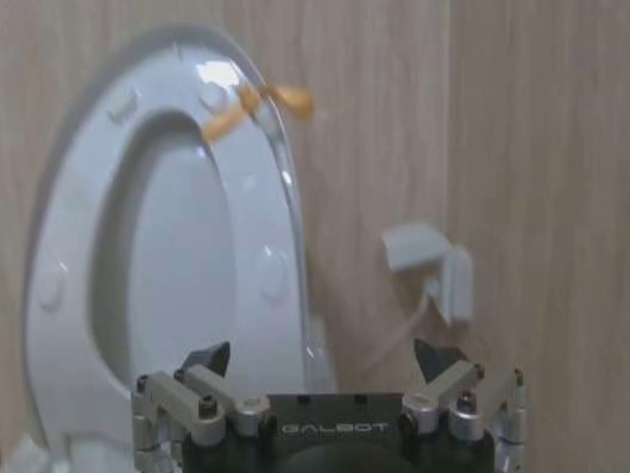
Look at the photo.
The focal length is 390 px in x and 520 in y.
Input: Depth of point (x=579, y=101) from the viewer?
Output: Estimated at 42.1 centimetres.
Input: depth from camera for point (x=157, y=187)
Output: The camera is 55.1 centimetres from point (x=157, y=187).
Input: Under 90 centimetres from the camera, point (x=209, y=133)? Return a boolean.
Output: True
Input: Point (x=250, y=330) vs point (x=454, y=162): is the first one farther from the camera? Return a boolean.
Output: False
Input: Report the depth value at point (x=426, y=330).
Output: Estimated at 84.5 centimetres.
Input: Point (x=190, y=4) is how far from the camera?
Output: 77.4 centimetres from the camera.
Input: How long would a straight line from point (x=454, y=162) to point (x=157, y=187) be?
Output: About 55.3 centimetres.
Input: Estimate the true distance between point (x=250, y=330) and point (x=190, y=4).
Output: Estimated: 55.7 centimetres.
